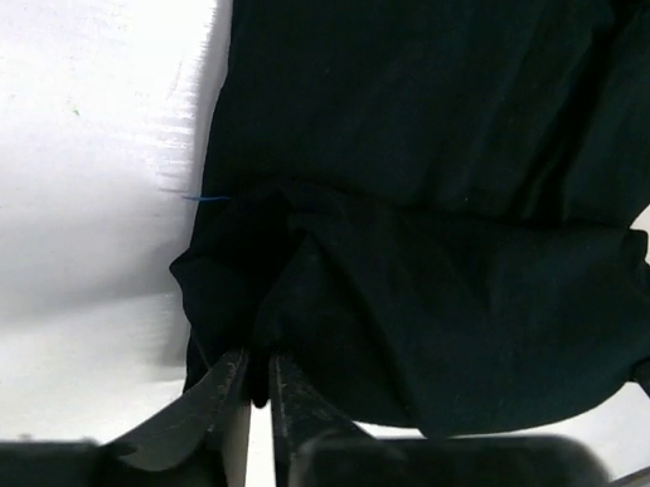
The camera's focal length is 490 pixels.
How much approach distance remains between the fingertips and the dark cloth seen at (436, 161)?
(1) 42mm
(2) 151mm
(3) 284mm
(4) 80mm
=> 4
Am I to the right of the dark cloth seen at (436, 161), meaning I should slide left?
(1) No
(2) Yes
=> 1
